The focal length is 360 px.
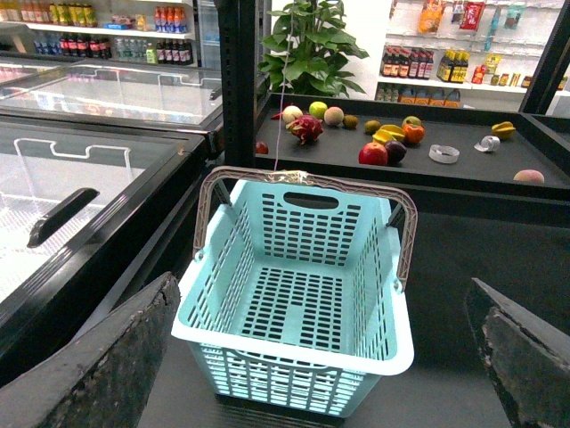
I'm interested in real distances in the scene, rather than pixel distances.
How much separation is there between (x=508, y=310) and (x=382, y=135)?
136.0 centimetres

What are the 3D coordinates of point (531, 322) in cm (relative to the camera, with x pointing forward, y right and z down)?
(7.9, 5.5, 2.3)

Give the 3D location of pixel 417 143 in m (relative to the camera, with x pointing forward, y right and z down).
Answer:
(1.446, 0.541, -0.309)

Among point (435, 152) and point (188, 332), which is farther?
point (435, 152)

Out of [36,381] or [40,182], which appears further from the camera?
[40,182]

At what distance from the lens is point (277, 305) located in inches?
26.80

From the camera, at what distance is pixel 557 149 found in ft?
4.40

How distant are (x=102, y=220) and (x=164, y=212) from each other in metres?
0.16

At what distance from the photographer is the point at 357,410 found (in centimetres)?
51.2

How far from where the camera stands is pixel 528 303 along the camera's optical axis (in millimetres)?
715

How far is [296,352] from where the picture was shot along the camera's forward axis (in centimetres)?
37.5

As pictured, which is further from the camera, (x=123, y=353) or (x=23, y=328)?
(x=23, y=328)

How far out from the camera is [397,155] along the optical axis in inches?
48.62

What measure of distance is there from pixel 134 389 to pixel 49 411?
2.4 cm

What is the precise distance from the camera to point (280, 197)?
697 mm

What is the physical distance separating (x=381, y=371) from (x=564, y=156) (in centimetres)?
137.5

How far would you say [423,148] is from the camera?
1.41 metres

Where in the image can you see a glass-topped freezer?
(80, 186)
